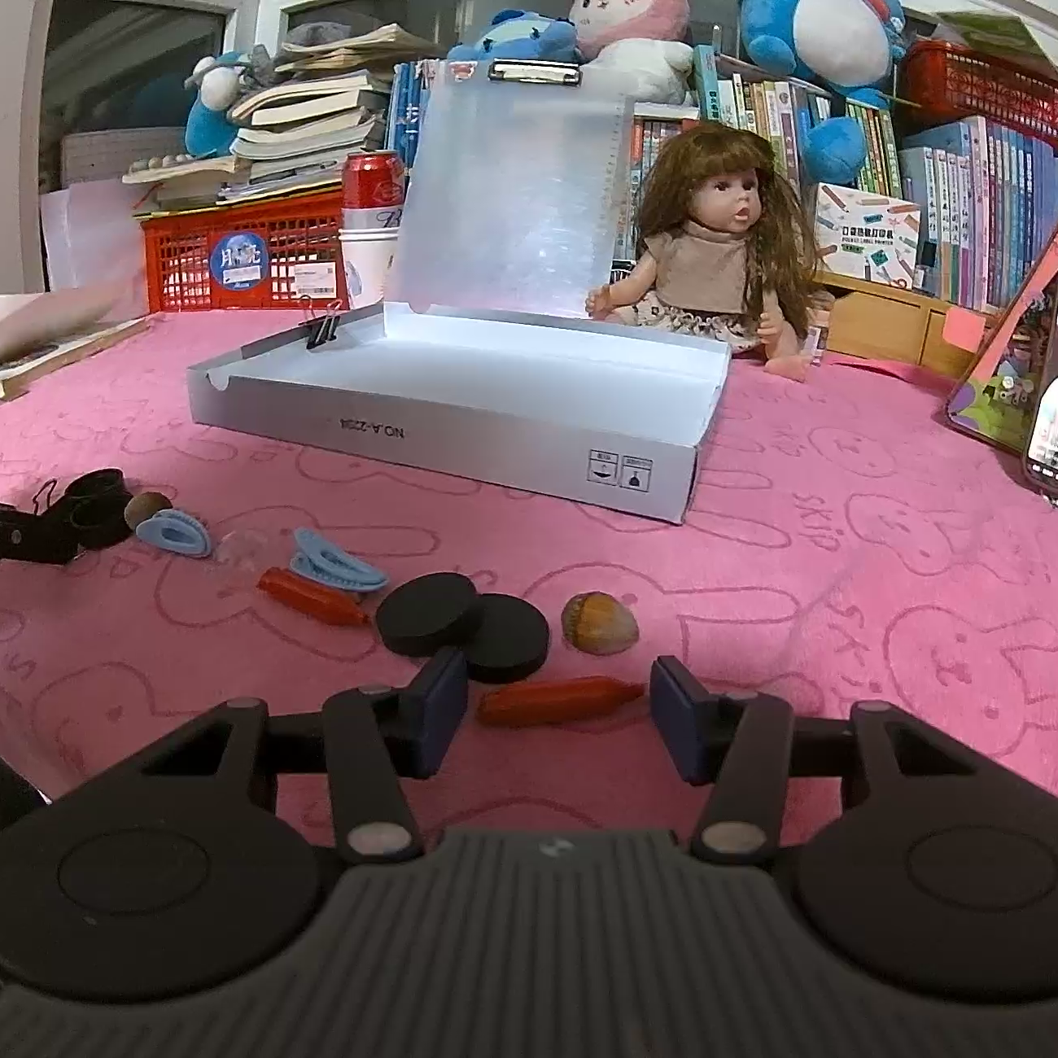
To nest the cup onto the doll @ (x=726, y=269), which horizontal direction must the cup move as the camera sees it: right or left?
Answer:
right
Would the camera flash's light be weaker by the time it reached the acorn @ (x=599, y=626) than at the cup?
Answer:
no
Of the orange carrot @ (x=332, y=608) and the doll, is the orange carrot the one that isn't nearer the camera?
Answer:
no
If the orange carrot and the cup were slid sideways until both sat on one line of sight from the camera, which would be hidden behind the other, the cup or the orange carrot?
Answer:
the cup
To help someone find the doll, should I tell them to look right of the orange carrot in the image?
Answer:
yes
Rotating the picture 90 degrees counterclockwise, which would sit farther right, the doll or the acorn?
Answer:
the acorn
